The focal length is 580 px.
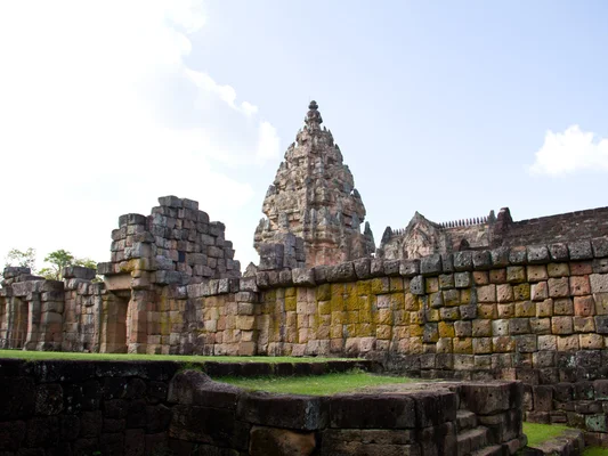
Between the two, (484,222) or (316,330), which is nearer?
(316,330)

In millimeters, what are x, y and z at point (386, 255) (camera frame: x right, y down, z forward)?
(5944, 2024, 41924)

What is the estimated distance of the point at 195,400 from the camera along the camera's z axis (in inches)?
221

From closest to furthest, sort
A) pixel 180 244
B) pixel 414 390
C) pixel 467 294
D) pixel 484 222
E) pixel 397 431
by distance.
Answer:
pixel 397 431, pixel 414 390, pixel 467 294, pixel 180 244, pixel 484 222

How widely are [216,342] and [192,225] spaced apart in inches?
172

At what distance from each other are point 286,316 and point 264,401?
638 centimetres

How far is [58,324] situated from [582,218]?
21.7 metres

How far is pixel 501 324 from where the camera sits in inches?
351

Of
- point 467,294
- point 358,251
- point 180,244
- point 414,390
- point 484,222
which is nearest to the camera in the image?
point 414,390

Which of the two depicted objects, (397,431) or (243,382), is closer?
(397,431)

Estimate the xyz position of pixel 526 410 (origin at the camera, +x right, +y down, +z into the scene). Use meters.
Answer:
(3.10, 2.55, 8.10)

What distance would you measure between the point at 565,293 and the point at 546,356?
3.13 ft

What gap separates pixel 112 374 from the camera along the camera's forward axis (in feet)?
17.9

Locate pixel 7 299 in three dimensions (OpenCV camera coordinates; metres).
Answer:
(-9.16, 2.20, 17.73)

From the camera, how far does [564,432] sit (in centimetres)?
721

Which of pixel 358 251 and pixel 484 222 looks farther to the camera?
pixel 484 222

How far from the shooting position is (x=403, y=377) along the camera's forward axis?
8339 mm

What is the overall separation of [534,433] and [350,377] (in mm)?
2318

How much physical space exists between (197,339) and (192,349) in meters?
0.29

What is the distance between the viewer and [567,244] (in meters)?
8.55

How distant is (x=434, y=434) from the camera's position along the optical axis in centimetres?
441

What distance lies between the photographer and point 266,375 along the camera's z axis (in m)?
6.82

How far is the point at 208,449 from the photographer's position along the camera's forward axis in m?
5.33
